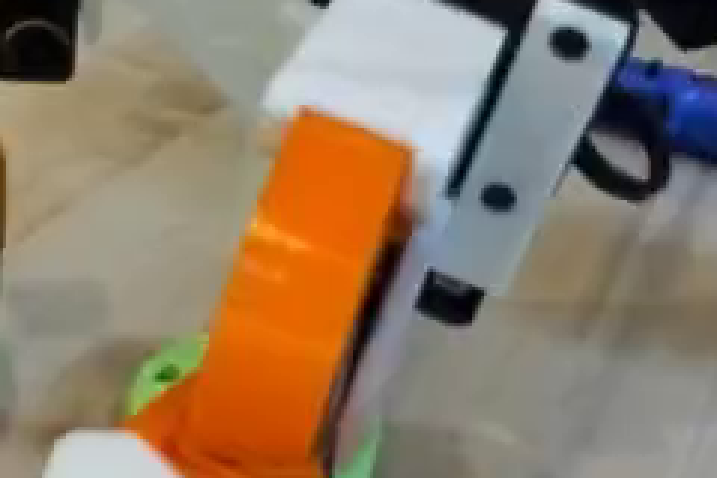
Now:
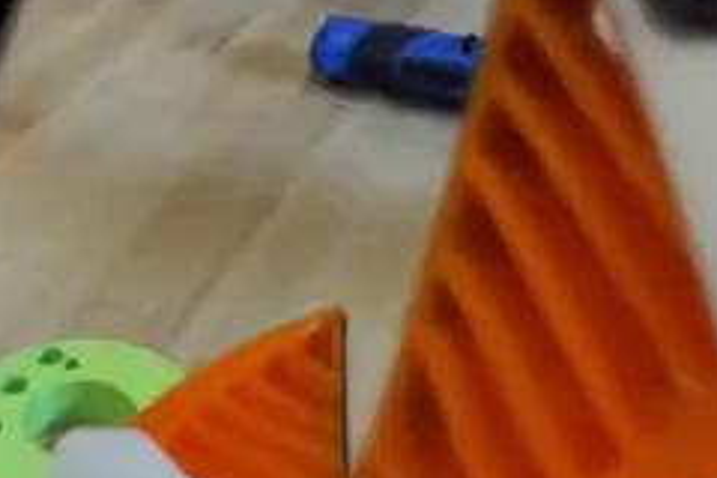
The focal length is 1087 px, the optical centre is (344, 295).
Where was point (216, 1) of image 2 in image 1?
hidden
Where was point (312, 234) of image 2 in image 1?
hidden
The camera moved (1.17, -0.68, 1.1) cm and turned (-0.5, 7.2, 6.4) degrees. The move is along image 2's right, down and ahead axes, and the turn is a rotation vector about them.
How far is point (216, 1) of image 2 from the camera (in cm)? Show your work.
Match in image 1: hidden, so can't triangulate
Estimated depth ≈ 72.9 cm
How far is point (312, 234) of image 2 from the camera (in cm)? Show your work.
Match in image 1: hidden, so can't triangulate
Estimated depth ≈ 51.6 cm
